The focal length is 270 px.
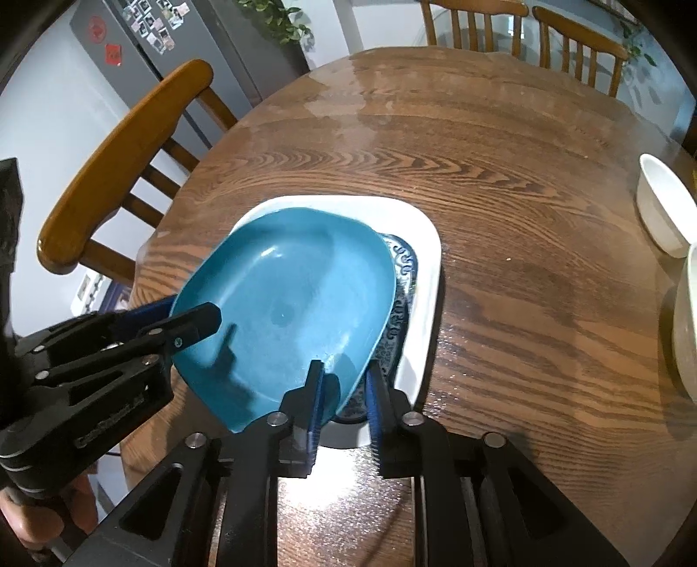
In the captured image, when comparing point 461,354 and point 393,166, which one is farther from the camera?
point 393,166

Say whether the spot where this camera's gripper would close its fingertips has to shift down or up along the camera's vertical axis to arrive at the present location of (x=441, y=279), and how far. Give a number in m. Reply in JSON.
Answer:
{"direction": "up", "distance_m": 0.048}

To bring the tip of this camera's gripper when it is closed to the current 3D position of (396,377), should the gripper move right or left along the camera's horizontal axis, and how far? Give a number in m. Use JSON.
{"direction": "right", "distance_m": 0.022}

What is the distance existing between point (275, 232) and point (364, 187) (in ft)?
0.26

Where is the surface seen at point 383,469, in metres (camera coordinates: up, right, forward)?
(-0.048, 0.010, 0.064)

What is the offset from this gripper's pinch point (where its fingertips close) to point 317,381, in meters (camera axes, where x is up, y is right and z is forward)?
(0.005, -0.012, -0.031)

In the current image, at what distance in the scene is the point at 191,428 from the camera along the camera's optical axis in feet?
0.50

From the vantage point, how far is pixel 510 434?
112 millimetres

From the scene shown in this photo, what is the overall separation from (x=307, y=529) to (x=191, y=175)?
0.40 m

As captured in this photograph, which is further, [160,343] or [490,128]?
[490,128]

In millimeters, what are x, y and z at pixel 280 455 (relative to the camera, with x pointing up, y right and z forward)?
(-45, -19, 66)

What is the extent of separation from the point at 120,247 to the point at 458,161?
1.55m

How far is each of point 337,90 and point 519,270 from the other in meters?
0.33

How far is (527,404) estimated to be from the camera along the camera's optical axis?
0.12 meters

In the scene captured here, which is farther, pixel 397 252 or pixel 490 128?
pixel 490 128

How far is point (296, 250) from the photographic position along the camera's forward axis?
0.538 feet

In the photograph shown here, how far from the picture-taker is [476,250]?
0.513 ft

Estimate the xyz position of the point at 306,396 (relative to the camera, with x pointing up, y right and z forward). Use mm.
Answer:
(-34, -14, 89)

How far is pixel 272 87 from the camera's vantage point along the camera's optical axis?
2.779 feet

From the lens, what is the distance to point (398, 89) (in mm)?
258

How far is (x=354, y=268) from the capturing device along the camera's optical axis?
0.483ft

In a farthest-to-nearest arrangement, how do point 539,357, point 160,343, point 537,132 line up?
point 537,132 > point 539,357 > point 160,343

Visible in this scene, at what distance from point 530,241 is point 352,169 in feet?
0.50

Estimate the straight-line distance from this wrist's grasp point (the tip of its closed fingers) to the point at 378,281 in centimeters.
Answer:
4.8

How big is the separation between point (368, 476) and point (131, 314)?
160 mm

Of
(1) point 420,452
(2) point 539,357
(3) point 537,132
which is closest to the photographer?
(1) point 420,452

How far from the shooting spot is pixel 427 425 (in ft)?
0.24
